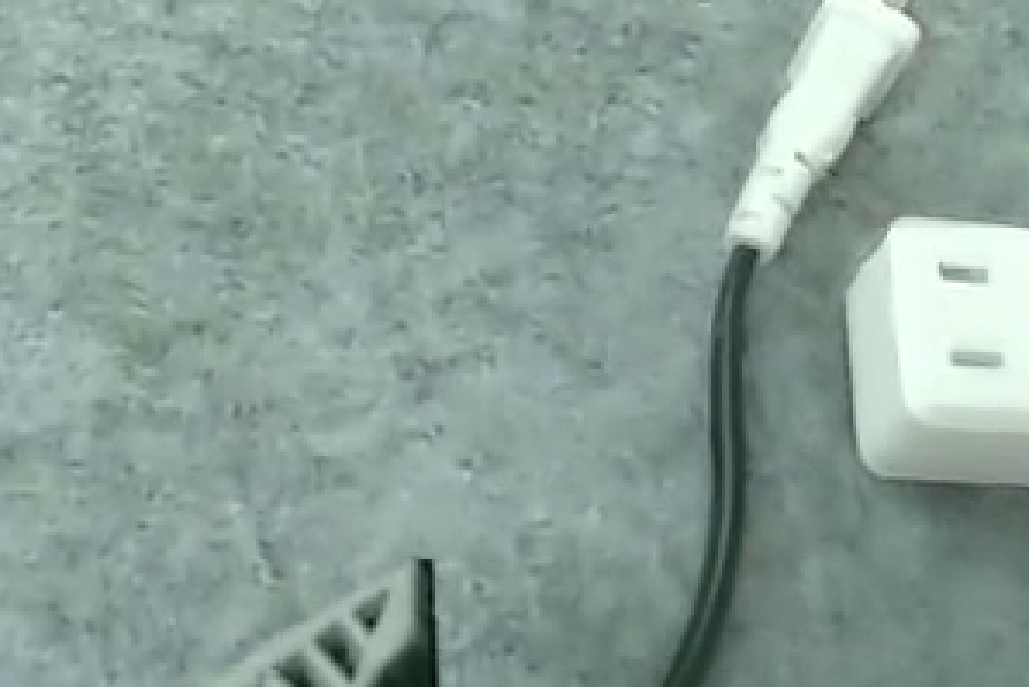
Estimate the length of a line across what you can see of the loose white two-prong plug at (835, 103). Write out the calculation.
Physical size ≈ 1.1 cm
Edge pixels: (788, 80), (865, 118)
Apparent size = √((865 − 788)² + (118 − 80)²) = 86 px
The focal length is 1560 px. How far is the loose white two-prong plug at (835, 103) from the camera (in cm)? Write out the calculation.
Distance = focal length × physical size / apparent size = 1560 × 1.1 / 86 = 20.0 cm
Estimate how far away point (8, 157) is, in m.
0.19
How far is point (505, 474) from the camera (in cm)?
18.7
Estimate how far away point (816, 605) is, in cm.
18.3
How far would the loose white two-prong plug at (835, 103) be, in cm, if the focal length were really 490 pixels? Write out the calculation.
Distance = focal length × physical size / apparent size = 490 × 1.1 / 86 = 6.3 cm
